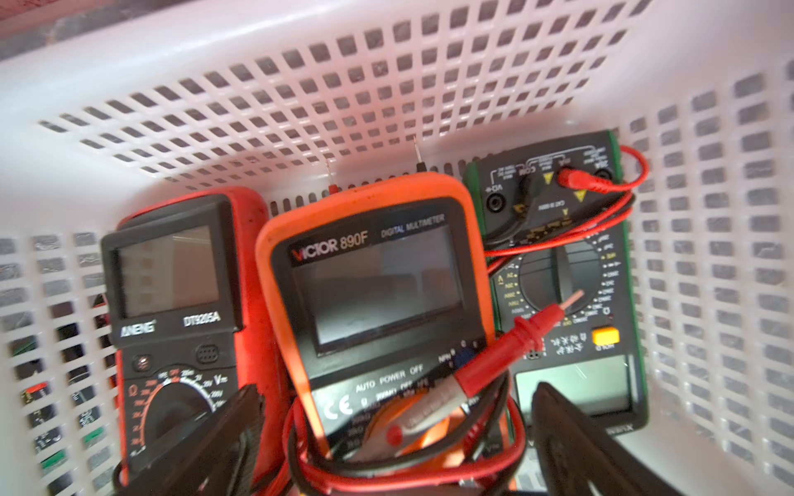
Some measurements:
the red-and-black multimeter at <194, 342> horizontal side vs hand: Left.
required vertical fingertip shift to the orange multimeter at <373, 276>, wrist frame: Up by 32 mm.
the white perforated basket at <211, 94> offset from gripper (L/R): Left by 75 mm.
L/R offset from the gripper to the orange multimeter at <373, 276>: Left by 8 mm.
